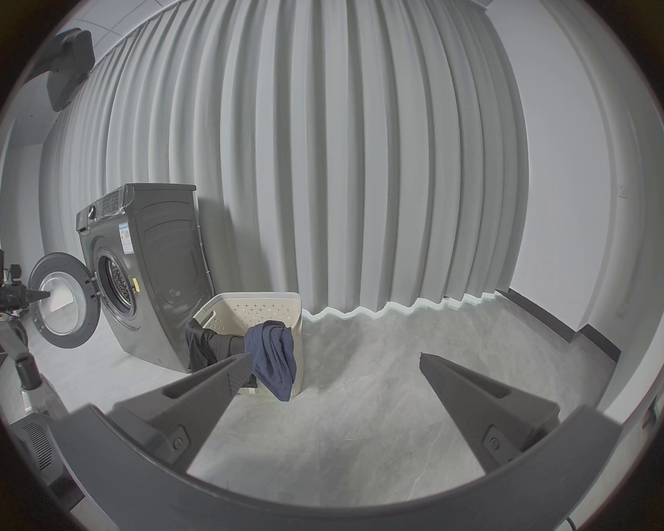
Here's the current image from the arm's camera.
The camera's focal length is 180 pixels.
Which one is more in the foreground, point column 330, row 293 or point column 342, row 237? Point column 342, row 237.
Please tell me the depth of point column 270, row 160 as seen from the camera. 0.813 metres.
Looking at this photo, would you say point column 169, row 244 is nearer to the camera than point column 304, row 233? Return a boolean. True
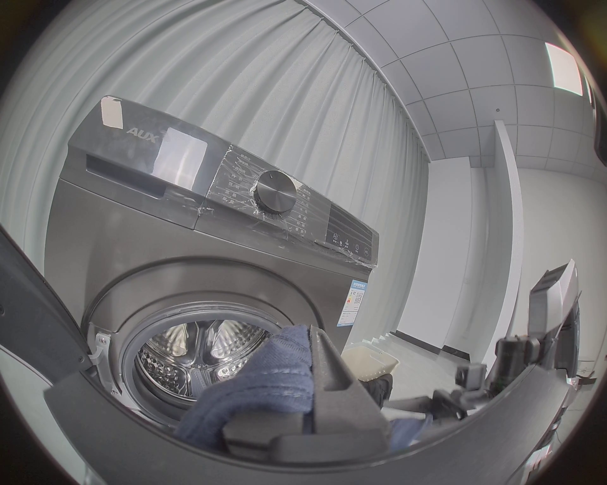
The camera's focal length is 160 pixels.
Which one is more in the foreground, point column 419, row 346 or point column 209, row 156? Point column 209, row 156.
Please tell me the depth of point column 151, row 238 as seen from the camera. 0.146 metres.
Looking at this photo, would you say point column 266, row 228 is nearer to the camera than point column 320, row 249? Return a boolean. True
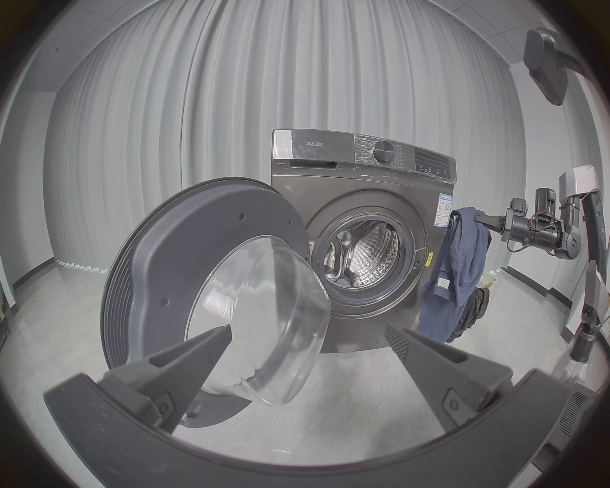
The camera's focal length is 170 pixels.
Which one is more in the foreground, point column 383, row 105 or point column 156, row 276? Point column 156, row 276.
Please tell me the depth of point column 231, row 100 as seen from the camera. 0.706 metres.
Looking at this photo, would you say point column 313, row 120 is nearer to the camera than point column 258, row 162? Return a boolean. True
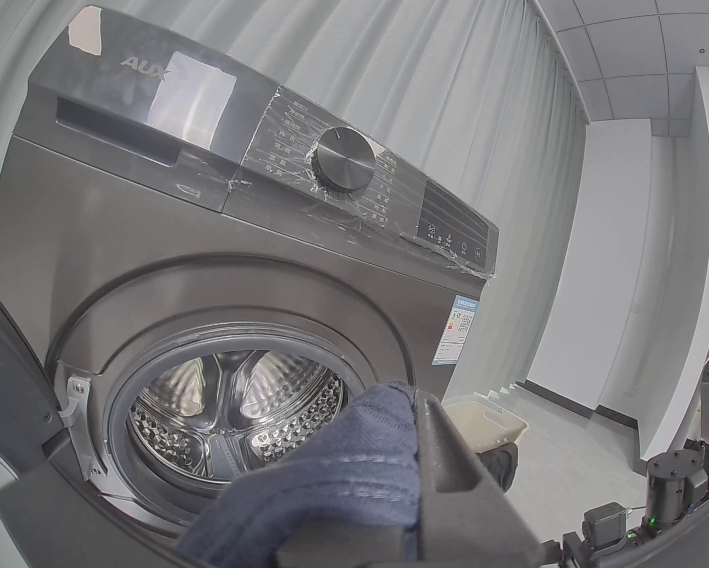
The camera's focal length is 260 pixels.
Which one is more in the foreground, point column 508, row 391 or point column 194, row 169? Point column 194, row 169.
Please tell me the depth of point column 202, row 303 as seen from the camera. 0.219 metres.
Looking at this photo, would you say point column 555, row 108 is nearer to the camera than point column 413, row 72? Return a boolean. False
